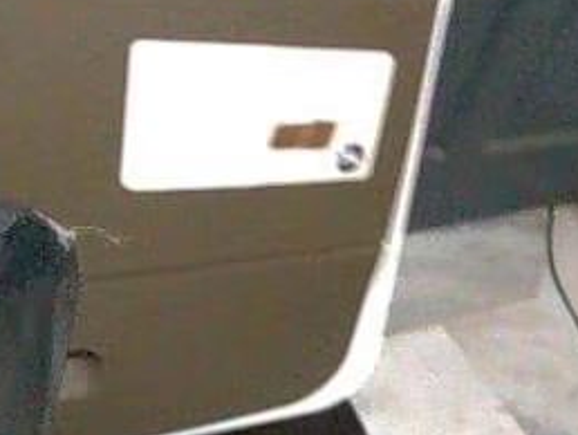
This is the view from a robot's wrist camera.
Input: width of the white label in mm? No need to be exact.
Output: 50 millimeters
Input: How far away does the white label sit from the point where this was shot in mm? No need to be exact.
Output: 304 millimeters
